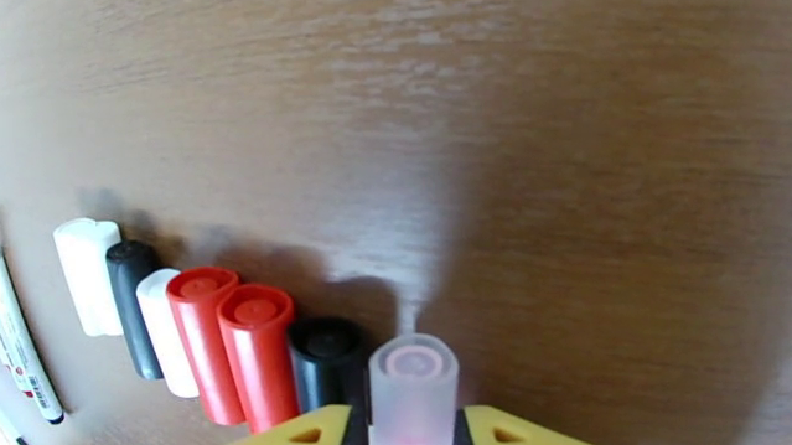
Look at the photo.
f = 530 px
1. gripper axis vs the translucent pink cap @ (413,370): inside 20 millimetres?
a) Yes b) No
a
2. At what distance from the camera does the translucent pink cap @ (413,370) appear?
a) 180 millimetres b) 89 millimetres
b
